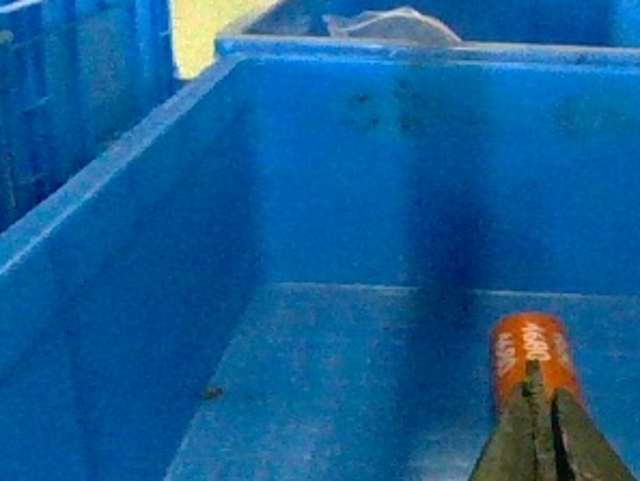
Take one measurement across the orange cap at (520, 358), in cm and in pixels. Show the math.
Actual size ≈ 3.4 cm
Edges: (493, 361), (568, 355)
Apparent size = √((568 − 493)² + (361 − 355)²) = 75 px
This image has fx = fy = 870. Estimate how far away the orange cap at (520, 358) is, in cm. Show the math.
Depth = focal length × actual size ÷ apparent size = 870 × 3.4 ÷ 75 = 39.4 cm
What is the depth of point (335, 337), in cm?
52.5
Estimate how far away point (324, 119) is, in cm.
54.1
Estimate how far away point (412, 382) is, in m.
0.489
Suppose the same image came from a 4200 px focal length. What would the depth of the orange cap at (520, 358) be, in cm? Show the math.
Depth = focal length × actual size ÷ apparent size = 4200 × 3.4 ÷ 75 = 190.4 cm
